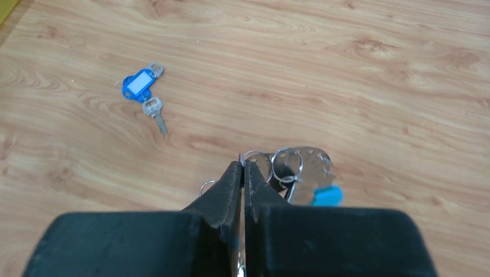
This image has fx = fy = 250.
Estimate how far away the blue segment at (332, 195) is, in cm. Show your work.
Real size ≈ 3.0 cm
Edge pixels: (315, 195), (342, 195)
Size in the image = 342 - 315 = 27 px
Depth = focal length × real size / size in the image = 250 × 3.0 / 27 = 27.8 cm
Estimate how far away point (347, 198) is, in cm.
27.5
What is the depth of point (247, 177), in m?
0.12
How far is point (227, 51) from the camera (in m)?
0.34
